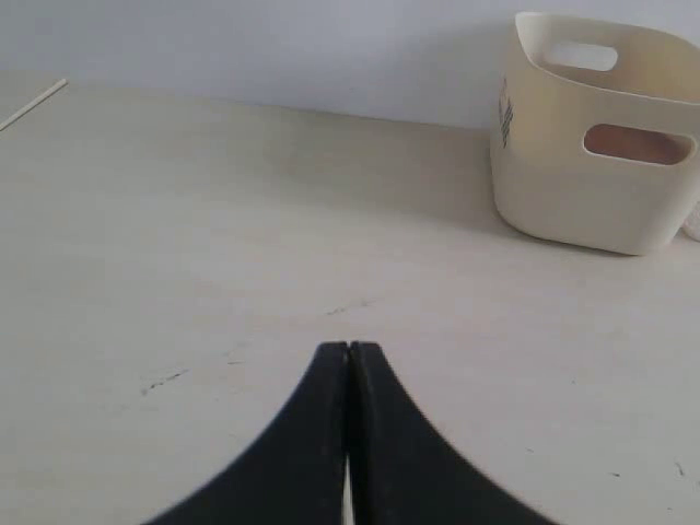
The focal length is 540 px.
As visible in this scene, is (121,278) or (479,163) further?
(479,163)

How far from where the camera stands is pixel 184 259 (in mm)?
417

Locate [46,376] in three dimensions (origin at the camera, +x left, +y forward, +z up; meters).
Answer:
(0.177, 0.319, -0.081)

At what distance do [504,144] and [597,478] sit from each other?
0.30 metres

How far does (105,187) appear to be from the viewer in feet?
1.61

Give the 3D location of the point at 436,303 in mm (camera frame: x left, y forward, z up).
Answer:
(-66, 400, -49)

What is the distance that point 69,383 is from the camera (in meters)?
0.32

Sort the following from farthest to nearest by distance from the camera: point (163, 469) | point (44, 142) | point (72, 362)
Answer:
point (44, 142) > point (72, 362) > point (163, 469)

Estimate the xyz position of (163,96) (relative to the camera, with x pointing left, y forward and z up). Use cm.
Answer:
(22.9, 67.4, 17.6)

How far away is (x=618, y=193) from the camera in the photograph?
0.44 metres

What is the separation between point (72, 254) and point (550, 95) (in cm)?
38.2

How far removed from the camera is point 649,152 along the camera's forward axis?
1.404 ft

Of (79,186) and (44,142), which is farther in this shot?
(44,142)

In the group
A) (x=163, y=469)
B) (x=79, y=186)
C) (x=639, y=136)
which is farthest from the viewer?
(x=79, y=186)

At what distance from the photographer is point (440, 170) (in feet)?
1.89

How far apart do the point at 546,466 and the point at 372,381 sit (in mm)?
249

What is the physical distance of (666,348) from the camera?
384 mm

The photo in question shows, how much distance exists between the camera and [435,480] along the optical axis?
0.222 feet

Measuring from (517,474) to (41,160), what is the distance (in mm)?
491

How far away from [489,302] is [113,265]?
283 millimetres

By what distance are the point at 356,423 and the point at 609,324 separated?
361mm

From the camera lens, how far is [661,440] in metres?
0.32

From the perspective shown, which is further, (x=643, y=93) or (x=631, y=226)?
(x=643, y=93)
